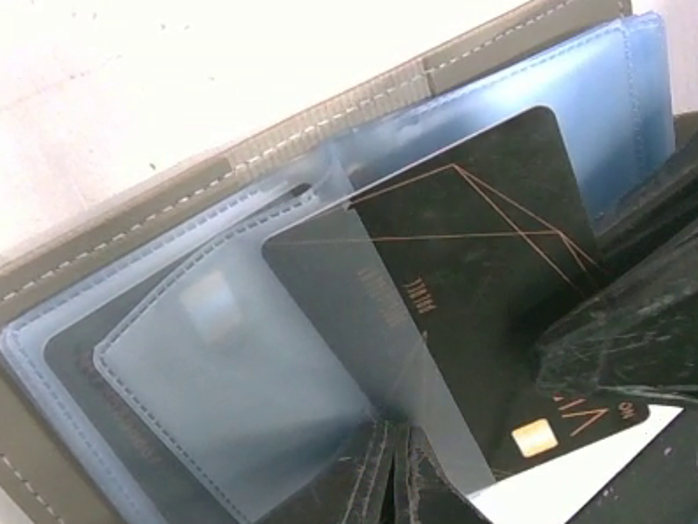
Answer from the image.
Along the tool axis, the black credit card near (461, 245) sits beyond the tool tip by 1.3 cm.
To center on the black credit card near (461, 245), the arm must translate right.
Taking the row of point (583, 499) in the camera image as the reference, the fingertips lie above it.
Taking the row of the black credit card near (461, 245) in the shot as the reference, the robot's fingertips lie below it.
